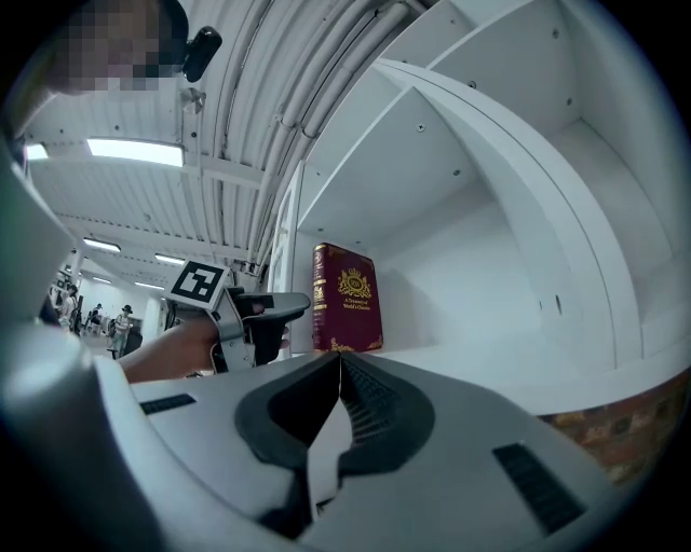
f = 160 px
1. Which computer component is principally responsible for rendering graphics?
The graphics processing unit (GPU).
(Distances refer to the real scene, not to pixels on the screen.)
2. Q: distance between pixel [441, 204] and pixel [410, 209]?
Around 2.8 in.
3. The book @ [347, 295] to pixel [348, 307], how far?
Around 0.9 in.
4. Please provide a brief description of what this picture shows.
A wide-angle view over a gripper's jaws shows a dark red book with gold decoration standing in a white shelving unit, with another gripper bearing a black-and-white marker to the left and a large, brightly lit room beyond.
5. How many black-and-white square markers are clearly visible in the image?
One.
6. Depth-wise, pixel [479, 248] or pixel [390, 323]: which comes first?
Pixel [479, 248].
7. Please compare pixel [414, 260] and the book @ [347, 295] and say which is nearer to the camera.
The book @ [347, 295].
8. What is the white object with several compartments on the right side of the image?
A shelving unit.
